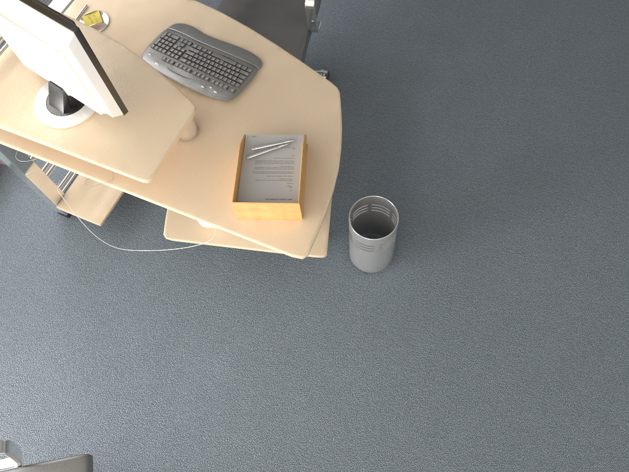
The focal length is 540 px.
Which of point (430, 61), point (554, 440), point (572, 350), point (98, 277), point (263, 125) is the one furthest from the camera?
point (430, 61)

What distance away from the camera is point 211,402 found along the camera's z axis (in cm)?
235

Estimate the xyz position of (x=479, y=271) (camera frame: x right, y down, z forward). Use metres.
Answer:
(0.76, 0.16, 2.53)

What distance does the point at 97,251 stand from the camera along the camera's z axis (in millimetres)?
2700

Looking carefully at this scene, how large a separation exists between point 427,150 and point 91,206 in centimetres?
171

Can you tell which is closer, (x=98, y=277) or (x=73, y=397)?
(x=73, y=397)

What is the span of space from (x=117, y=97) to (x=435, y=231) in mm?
1550

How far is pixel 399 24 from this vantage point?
126 inches

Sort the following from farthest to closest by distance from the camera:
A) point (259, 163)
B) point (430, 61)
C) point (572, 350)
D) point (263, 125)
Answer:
point (430, 61), point (572, 350), point (263, 125), point (259, 163)

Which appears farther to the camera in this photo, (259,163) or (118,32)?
(118,32)

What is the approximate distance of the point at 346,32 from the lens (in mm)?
3211

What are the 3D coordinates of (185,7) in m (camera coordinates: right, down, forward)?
(-0.56, -0.99, 2.35)

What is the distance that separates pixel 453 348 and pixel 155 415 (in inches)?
52.0

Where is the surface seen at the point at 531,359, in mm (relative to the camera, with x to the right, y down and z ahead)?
(933, 532, 2339)

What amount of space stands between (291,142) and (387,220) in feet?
2.34

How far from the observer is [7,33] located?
1778 millimetres

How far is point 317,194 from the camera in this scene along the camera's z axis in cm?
192

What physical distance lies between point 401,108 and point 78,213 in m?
1.74

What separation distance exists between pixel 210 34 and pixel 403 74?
121 cm

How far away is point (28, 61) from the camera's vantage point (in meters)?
1.90

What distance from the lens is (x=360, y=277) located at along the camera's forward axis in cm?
255

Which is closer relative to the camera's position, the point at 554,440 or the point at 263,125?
the point at 263,125

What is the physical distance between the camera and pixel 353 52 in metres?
3.14
